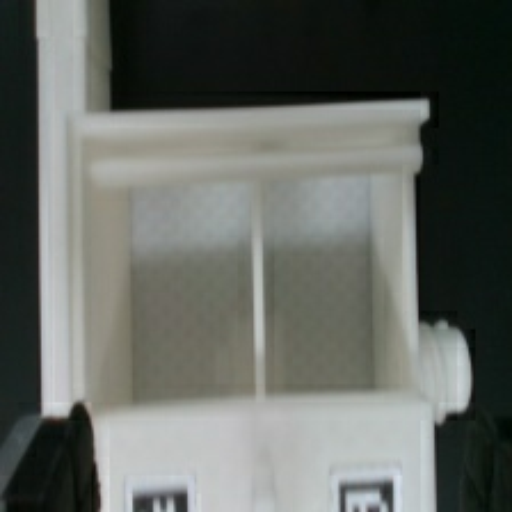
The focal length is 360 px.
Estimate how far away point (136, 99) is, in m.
0.189
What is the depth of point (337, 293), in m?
0.190
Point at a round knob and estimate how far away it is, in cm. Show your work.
Location: (442, 362)
Edge pixels: (419, 372), (472, 372)
Span in the image = 472 − 419 = 53 px
Real span ≈ 2.4 cm
Distance from the camera = focal length × real span / span in the image = 360 × 2.4 / 53 = 16.3 cm
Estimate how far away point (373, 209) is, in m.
0.187
